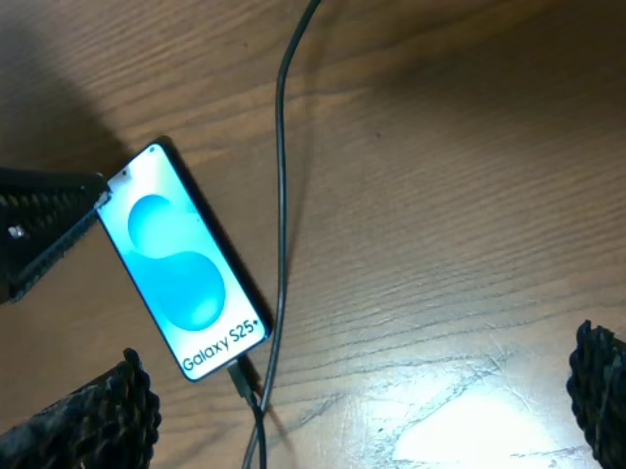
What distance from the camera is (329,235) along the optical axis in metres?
0.27

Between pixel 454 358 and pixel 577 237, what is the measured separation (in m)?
0.10

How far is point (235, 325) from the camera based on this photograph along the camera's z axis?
0.932ft

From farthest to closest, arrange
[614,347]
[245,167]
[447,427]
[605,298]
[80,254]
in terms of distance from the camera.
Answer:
1. [80,254]
2. [245,167]
3. [447,427]
4. [605,298]
5. [614,347]

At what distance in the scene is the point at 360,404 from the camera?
27.1 cm

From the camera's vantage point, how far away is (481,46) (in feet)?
0.79

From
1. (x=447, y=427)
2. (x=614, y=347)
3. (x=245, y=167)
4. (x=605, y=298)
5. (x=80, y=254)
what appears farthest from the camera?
(x=80, y=254)

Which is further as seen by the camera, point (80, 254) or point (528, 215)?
point (80, 254)

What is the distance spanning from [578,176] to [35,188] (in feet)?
1.03

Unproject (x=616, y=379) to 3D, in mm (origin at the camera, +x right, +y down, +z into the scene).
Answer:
(57, 27, 75)

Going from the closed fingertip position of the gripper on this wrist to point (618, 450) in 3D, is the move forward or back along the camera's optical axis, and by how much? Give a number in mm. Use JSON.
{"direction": "back", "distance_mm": 28}

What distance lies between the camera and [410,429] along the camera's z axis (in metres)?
0.26

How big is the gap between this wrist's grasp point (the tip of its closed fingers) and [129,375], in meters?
0.05

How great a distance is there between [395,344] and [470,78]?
16.8 cm

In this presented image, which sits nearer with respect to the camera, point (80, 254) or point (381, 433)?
point (381, 433)

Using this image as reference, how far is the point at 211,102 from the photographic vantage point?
296mm

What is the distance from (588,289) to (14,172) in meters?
0.33

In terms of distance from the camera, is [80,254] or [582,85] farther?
[80,254]

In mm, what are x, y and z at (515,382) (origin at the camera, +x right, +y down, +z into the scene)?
(120, 88, 241)

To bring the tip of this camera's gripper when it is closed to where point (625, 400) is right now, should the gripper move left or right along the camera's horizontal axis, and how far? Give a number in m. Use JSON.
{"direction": "right", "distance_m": 0.049}

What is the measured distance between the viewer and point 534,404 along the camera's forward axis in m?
0.24

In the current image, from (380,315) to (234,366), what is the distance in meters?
0.10

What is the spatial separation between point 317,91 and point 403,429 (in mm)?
222

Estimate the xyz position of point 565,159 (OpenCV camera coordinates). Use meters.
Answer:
(0.144, -0.043, 0.229)

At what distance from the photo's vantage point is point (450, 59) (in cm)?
24.7

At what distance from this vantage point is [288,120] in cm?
27.9

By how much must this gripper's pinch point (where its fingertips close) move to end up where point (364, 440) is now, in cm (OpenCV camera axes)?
(2.6, 9.9, 17.6)
